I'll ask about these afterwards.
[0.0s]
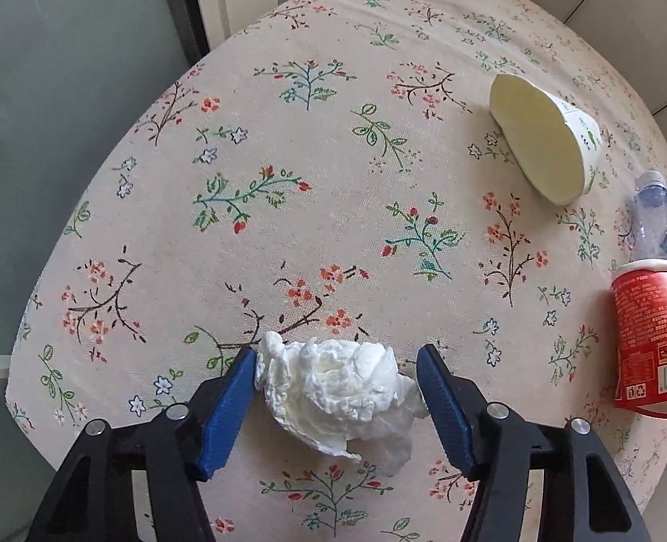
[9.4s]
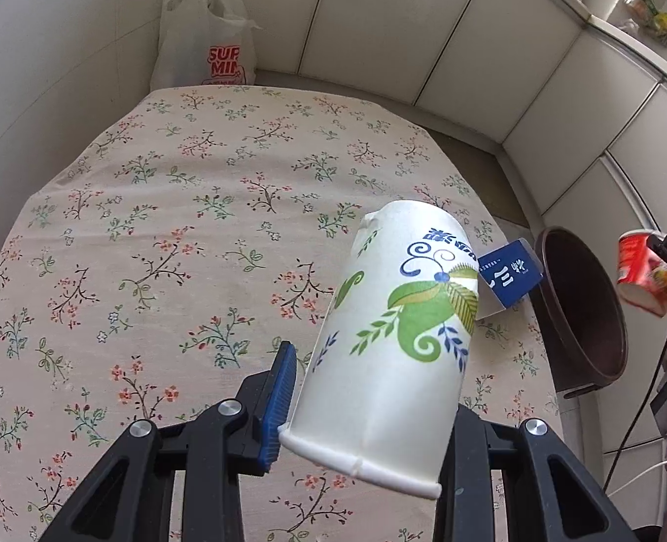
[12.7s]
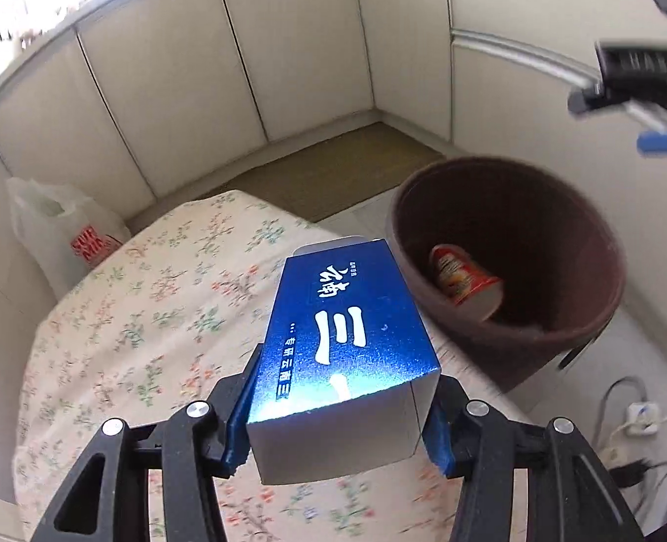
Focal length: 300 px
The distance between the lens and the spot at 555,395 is thirty-eight centimetres.
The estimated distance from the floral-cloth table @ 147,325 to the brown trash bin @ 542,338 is thirty-eight centimetres.
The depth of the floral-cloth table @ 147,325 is thirty centimetres.
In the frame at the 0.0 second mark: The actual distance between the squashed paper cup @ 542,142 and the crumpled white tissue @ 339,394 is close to seventeen centimetres.
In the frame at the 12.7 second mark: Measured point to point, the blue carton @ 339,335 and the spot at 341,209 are seventy centimetres apart.
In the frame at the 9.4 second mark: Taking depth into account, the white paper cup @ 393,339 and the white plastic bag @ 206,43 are eighty centimetres apart.
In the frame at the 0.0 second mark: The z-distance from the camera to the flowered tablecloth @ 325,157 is fourteen centimetres.
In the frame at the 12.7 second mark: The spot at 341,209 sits seventy-six centimetres from the camera.
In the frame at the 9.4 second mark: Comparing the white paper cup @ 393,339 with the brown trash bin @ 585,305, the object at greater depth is the brown trash bin.
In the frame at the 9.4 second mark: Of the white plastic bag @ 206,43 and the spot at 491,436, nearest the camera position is the spot at 491,436.
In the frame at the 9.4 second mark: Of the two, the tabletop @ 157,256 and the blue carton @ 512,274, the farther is the blue carton.
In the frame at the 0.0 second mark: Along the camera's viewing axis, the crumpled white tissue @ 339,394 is ten centimetres out.
